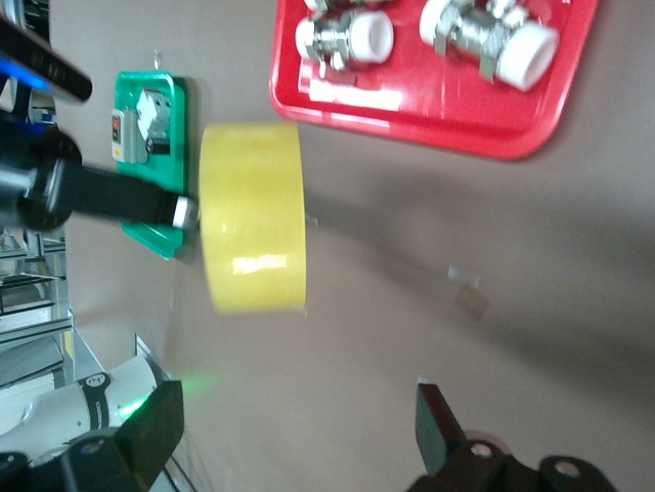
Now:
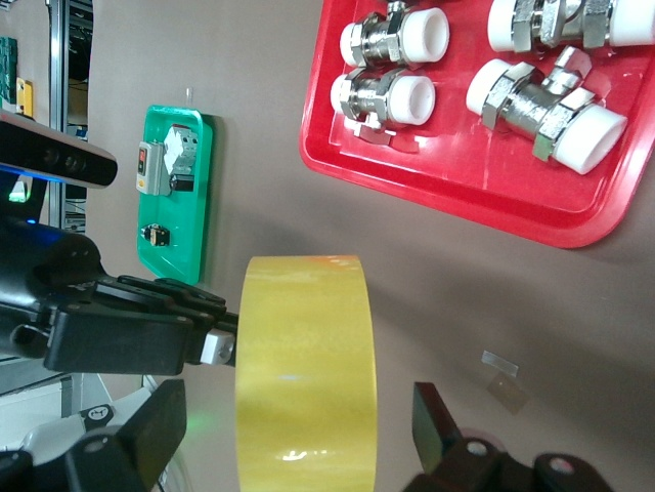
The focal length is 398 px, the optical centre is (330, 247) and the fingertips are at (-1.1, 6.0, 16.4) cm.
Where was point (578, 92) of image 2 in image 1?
[515, 13]
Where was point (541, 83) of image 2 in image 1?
[485, 8]
